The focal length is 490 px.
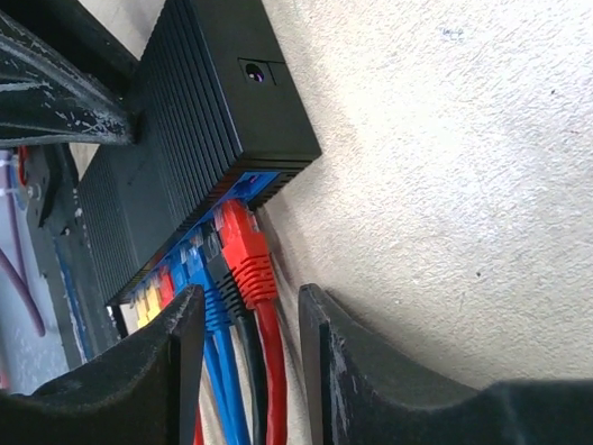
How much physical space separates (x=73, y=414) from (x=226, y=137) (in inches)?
4.09

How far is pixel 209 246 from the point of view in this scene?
16.7cm

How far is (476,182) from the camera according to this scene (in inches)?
4.32

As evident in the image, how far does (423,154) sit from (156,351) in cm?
7.6

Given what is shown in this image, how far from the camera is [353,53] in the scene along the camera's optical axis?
0.134m

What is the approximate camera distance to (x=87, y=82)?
0.167m

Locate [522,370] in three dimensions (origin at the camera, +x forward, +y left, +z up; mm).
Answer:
(104, -47, -31)

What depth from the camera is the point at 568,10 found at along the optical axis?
3.72 inches

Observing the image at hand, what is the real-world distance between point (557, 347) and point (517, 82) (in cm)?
5.3

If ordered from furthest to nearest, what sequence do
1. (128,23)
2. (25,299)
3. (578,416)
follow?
(25,299), (128,23), (578,416)

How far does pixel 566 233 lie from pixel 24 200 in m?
0.468

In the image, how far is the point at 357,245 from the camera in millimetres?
137

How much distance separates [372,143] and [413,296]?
0.041 metres

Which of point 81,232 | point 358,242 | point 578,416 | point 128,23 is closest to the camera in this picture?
point 578,416

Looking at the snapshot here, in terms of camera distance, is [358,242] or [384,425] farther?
[358,242]

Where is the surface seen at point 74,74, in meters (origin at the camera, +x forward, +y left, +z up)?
(0.164, 0.077, 0.051)

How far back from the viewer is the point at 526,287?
0.338 ft

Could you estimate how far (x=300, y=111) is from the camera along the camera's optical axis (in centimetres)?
14.7

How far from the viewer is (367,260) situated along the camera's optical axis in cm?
13.5

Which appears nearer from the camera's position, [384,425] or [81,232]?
[384,425]

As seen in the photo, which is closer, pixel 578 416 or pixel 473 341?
pixel 578 416

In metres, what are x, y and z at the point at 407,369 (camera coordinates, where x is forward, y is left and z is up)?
(0.084, -0.019, -0.025)
